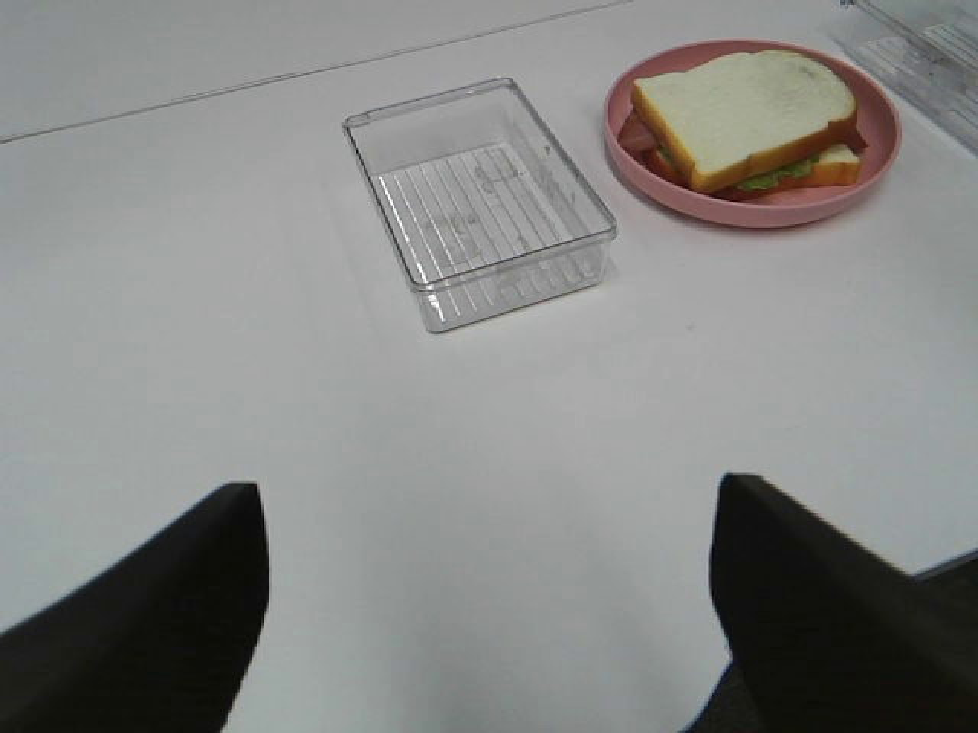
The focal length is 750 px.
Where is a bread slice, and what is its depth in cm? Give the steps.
Location: (741, 115)
Edge pixels: (659, 139), (846, 87)
Span in the image = sqrt((846 - 659)^2 + (139 - 87)^2) = 194 px
Physical span ≈ 13.9 cm
Distance from the camera = focal length * physical span / span in the image = 750 * 13.9 / 194 = 53.7 cm
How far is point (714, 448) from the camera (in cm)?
41.0
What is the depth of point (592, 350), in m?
0.459
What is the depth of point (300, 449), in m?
0.423
